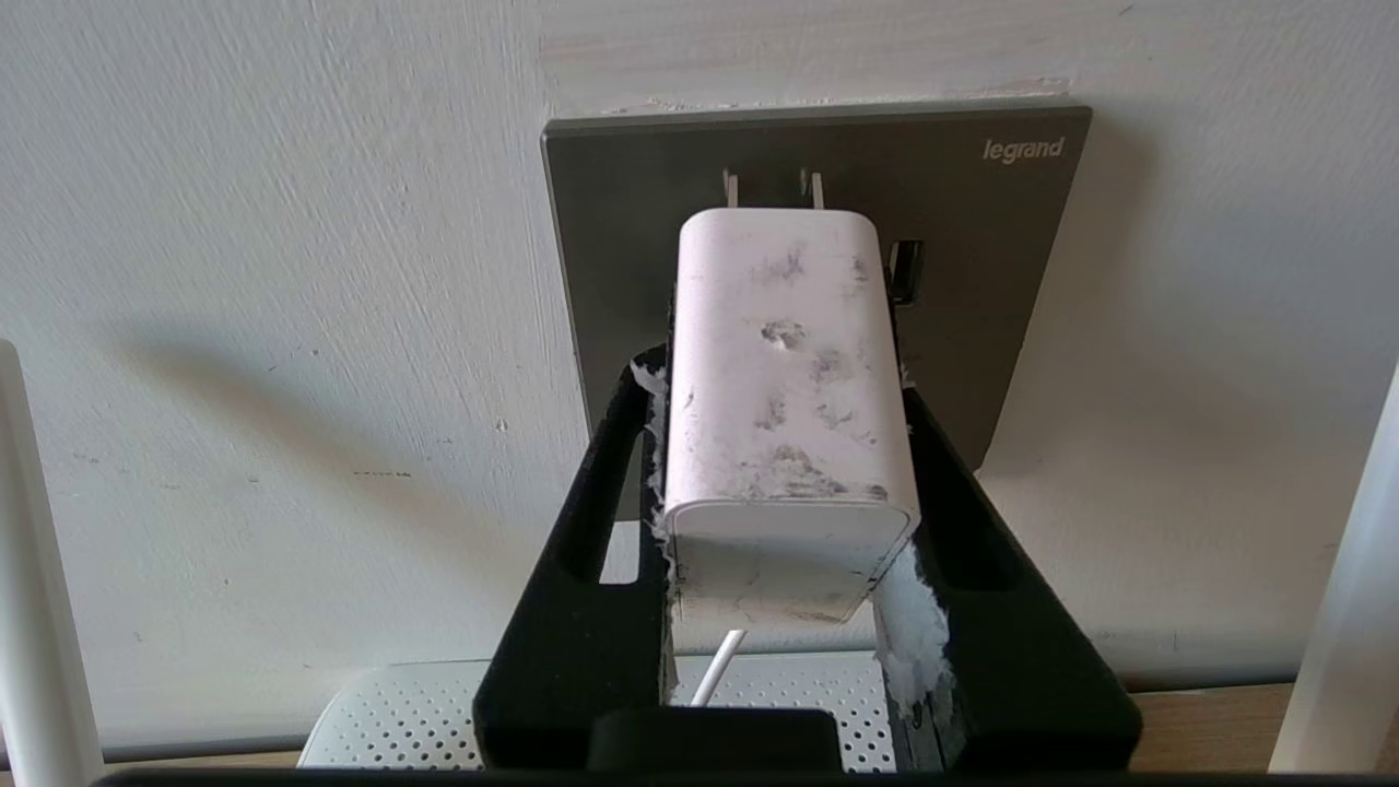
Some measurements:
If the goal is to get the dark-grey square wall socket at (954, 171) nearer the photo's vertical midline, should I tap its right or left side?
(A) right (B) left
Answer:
A
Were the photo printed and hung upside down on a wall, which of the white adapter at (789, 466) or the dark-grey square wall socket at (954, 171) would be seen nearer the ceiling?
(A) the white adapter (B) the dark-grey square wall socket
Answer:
A
